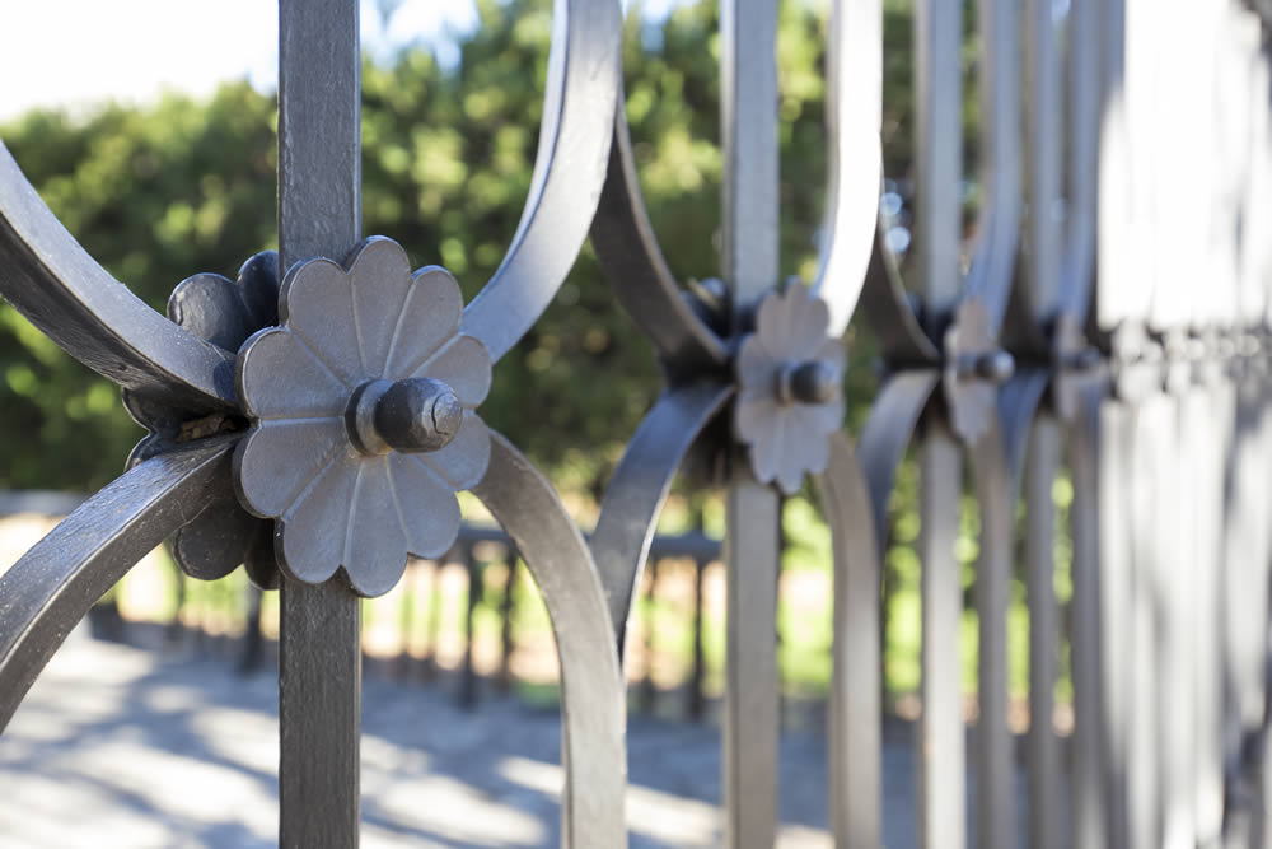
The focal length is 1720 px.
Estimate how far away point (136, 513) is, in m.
0.39
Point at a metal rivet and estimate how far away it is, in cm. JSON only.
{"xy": [403, 416], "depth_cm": 41.8}
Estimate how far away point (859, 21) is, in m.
0.65
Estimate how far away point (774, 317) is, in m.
0.57
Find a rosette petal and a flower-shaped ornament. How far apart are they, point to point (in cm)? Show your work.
Rosette petal: at (374, 532), depth: about 43.5 cm
Flower-shaped ornament: at (361, 418), depth: about 42.4 cm
Gap in the image plane: about 2.9 cm
Depth gap = 43.5 - 42.4 = 1.1 cm
Total distance = sqrt(gap in the image plane^2 + depth gap^2) = sqrt(2.9^2 + 1.1^2) = 3.1 cm
